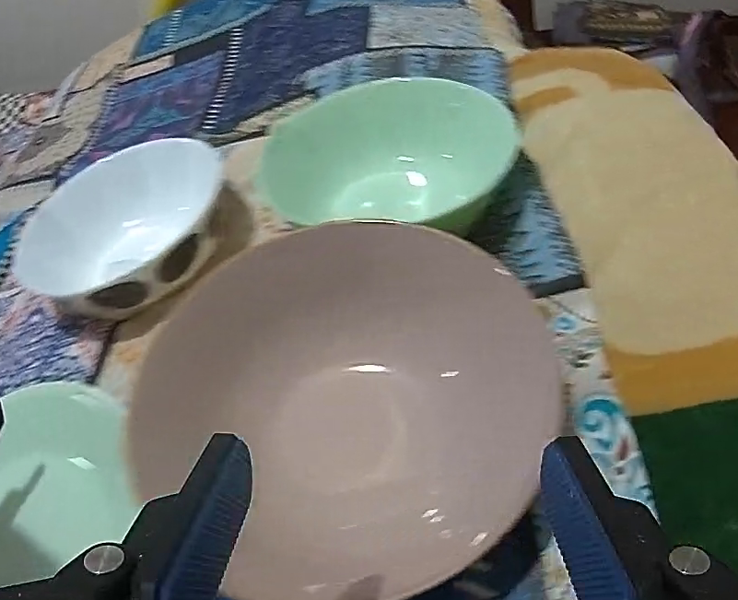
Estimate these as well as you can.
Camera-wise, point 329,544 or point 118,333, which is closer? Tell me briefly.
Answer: That's point 329,544.
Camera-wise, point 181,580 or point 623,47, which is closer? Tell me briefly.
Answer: That's point 181,580.
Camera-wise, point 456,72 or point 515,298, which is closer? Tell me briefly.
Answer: That's point 515,298.
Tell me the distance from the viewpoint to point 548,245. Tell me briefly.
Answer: Point 548,245 sits about 27.1 cm away.
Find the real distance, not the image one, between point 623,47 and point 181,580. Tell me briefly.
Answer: Just about 147.1 cm.
